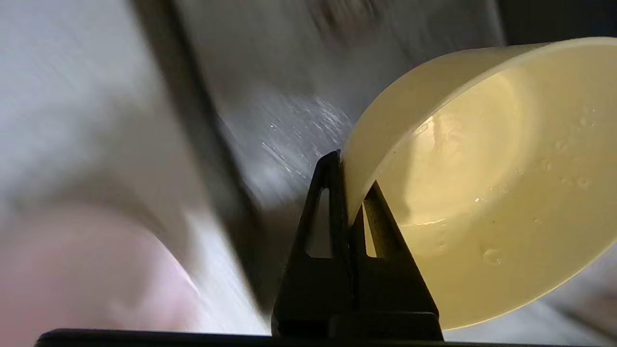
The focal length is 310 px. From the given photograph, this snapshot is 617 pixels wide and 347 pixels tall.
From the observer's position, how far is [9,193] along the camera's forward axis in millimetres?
213

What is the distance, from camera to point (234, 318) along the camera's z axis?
0.255 meters

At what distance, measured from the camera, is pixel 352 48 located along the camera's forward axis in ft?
1.573

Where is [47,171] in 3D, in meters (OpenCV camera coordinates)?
(-0.183, -0.004, 0.215)

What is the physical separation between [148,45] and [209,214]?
0.132m

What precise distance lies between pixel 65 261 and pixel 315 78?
37.5 cm

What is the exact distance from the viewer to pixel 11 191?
213mm

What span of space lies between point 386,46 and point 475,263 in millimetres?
408

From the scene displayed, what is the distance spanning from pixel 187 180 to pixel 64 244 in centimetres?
9.6

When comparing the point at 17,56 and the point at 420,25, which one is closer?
the point at 17,56

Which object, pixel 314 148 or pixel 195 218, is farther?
pixel 314 148

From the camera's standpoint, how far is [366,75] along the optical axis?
486 mm

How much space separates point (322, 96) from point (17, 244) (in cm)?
38.4

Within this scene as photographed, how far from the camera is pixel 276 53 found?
0.459 meters

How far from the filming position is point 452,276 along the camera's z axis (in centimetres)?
16.7

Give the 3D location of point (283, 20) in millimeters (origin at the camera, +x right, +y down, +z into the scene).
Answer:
(-39, -231, 457)

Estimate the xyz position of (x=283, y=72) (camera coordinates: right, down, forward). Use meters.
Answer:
(-0.039, -0.156, 0.464)

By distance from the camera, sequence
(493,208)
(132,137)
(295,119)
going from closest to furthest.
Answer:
(493,208) → (132,137) → (295,119)

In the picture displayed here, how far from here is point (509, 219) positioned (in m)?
0.168

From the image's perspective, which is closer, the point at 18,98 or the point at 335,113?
the point at 18,98

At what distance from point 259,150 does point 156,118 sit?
241mm

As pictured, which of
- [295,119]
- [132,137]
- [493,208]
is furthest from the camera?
[295,119]

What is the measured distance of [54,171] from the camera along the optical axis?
21.6cm
